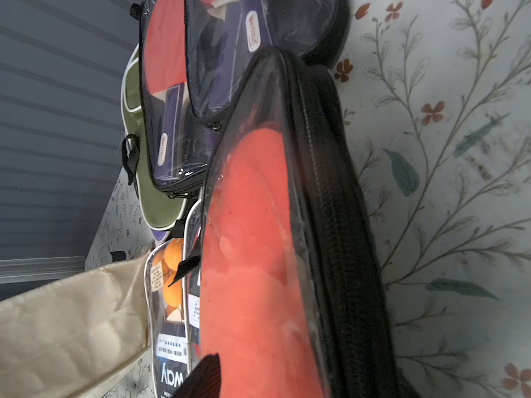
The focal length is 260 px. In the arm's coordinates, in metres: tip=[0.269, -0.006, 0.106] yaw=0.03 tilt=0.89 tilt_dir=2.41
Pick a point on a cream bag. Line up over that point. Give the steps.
Cream bag: pixel (33, 356)
Where the gripper would land: (300, 371)
Error right in the picture ≈ -0.390 m
Error up in the picture ≈ -0.078 m (measured in the arm's xy plane; from this camera angle, the point appears above the landing spot)
Picture right, in the arm's axes = (cos(yaw), sin(yaw)) = (cos(0.03), sin(0.03)) = (1.000, 0.030)
Picture up, in the arm's axes = (-sin(yaw), cos(yaw)) = (-0.030, 1.000)
Move = error right * picture right + error up * picture up = -0.390 * (1.000, 0.030) + (-0.078) * (-0.030, 1.000) = (-0.388, -0.090) m
Goal = tip + move = (0.269, -0.006) + (-0.388, -0.090) = (-0.119, -0.096) m
Distance to move = sqrt((-0.388)^2 + (-0.090)^2) = 0.398 m
Lined up to begin with (within 0.02 m)? 0.398 >= 0.02, so no
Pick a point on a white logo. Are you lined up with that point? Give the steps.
White logo: pixel (253, 27)
Where the gripper would land: (300, 371)
Error right in the picture ≈ -0.093 m
Error up in the picture ≈ 0.209 m
Picture right, in the arm's axes = (cos(yaw), sin(yaw)) = (cos(0.03), sin(0.03)) = (1.000, 0.030)
Picture up, in the arm's axes = (-sin(yaw), cos(yaw)) = (-0.030, 1.000)
Move = error right * picture right + error up * picture up = -0.093 * (1.000, 0.030) + 0.209 * (-0.030, 1.000) = (-0.099, 0.206) m
Goal = tip + move = (0.269, -0.006) + (-0.099, 0.206) = (0.170, 0.200) m
Distance to move = sqrt((-0.099)^2 + 0.206^2) = 0.229 m
Lined up (within 0.02 m)? 0.229 >= 0.02, so no
